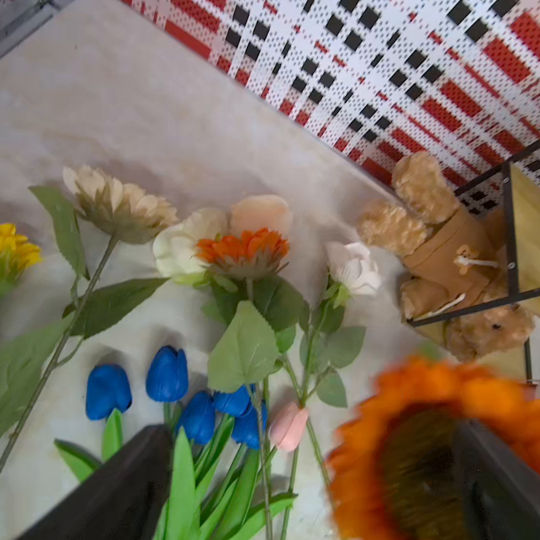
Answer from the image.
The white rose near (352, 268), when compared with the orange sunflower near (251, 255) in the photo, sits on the right.
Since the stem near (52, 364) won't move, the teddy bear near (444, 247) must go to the left in the image to meet it.
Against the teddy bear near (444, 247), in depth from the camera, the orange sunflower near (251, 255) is closer.
